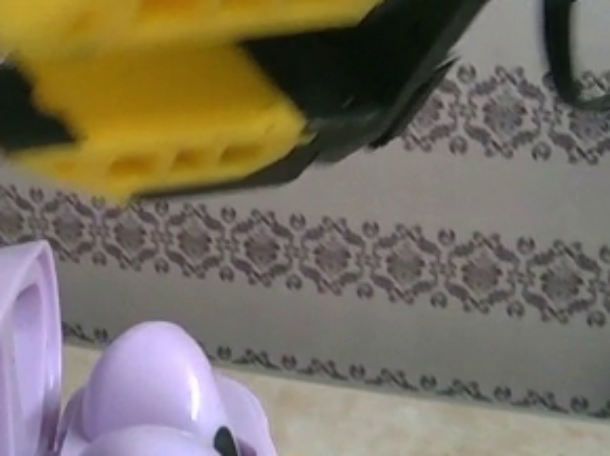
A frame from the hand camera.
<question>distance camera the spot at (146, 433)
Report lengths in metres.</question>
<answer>0.062</answer>
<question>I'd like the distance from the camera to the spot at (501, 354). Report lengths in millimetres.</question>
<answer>716</answer>
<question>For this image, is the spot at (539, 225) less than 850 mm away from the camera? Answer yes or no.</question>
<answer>yes</answer>
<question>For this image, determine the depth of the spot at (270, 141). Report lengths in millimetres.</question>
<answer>167</answer>
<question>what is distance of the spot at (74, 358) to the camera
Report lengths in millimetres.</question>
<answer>658</answer>
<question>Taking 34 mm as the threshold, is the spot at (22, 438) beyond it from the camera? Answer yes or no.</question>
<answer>yes</answer>
